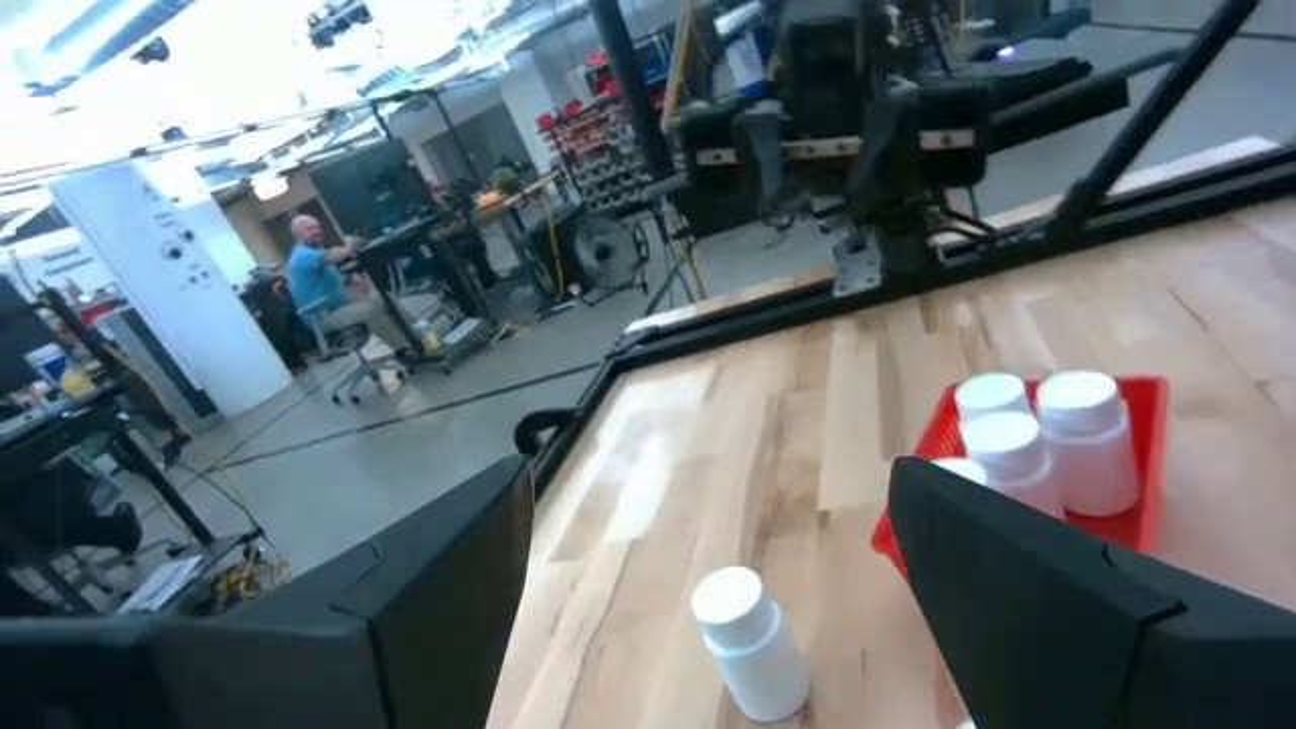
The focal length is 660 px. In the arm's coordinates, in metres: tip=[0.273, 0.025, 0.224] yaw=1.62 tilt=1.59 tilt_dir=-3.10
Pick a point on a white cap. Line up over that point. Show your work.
White cap: pixel (993, 393)
Where the gripper would land: below the picture
Error right in the picture ~ 0.143 m
Error up in the picture ~ 0.245 m
Picture right, in the arm's axes = (cos(yaw), sin(yaw)) = (cos(1.62), sin(1.62)) = (-0.049, 0.999)
Picture up, in the arm's axes = (-sin(yaw), cos(yaw)) = (-0.999, -0.049)
Move = error right * picture right + error up * picture up = 0.143 * (-0.049, 0.999) + 0.245 * (-0.999, -0.049) = (-0.252, 0.131) m
Goal = tip + move = (0.273, 0.025) + (-0.252, 0.131) = (0.021, 0.156) m
Length of the move = sqrt((-0.252)**2 + 0.131**2) = 0.284 m
Already lined up (within 0.02 m)? 0.284 >= 0.02, so no
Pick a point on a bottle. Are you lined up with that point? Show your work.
Bottle: pixel (750, 640)
Where the gripper would land: below the picture
Error right in the picture ~ -0.023 m
Error up in the picture ~ 0.151 m
Picture right, in the arm's axes = (cos(yaw), sin(yaw)) = (cos(1.62), sin(1.62)) = (-0.049, 0.999)
Picture up, in the arm's axes = (-sin(yaw), cos(yaw)) = (-0.999, -0.049)
Move = error right * picture right + error up * picture up = -0.023 * (-0.049, 0.999) + 0.151 * (-0.999, -0.049) = (-0.150, -0.030) m
Goal = tip + move = (0.273, 0.025) + (-0.150, -0.030) = (0.123, -0.005) m
Length of the move = sqrt((-0.150)**2 + (-0.030)**2) = 0.153 m
Lined up (within 0.02 m)? 0.153 >= 0.02, so no
